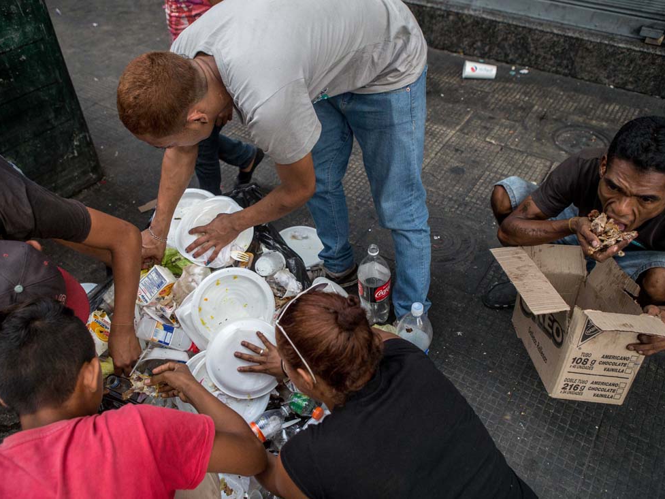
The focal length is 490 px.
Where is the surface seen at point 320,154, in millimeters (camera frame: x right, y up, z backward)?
(-66, 502, -2616)

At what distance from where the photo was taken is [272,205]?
2256mm

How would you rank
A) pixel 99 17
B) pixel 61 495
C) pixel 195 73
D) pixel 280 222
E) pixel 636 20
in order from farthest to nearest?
pixel 99 17, pixel 636 20, pixel 280 222, pixel 195 73, pixel 61 495

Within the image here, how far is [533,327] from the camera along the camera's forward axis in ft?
8.51

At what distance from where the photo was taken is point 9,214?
5.88ft

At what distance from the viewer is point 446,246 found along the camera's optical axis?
340 centimetres

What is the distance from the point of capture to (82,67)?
5653 mm

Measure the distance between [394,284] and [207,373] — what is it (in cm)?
122

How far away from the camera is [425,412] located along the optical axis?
4.83 feet

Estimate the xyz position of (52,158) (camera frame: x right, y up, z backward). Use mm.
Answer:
(-2132, 689, -3687)

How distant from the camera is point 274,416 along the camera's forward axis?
228 cm

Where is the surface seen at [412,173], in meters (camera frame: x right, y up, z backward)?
(0.39, 0.37, -2.42)

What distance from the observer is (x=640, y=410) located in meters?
2.51

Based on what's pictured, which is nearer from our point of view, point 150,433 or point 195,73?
point 150,433

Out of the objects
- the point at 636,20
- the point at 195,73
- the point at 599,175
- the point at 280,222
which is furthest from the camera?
the point at 636,20

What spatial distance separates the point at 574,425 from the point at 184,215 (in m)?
2.30

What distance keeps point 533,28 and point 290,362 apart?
479 centimetres

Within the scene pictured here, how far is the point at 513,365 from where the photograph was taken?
2.73 metres

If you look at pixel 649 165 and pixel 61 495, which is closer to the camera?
pixel 61 495

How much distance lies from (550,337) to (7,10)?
3.70 meters

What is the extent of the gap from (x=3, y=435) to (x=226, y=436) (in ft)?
5.54

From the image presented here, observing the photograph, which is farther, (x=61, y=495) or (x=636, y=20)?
(x=636, y=20)

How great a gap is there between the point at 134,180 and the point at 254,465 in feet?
10.2
